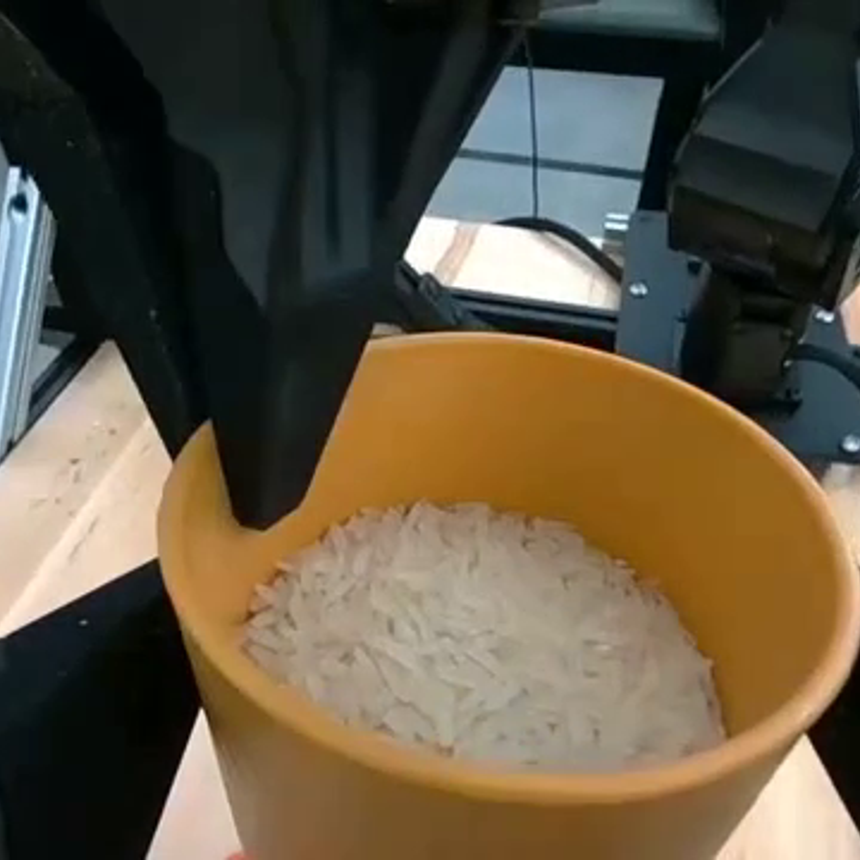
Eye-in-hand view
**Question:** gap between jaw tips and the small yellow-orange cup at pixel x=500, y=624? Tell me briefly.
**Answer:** Right now, the small yellow-orange cup at pixel x=500, y=624 is 0.8 cm from the gripper tips.

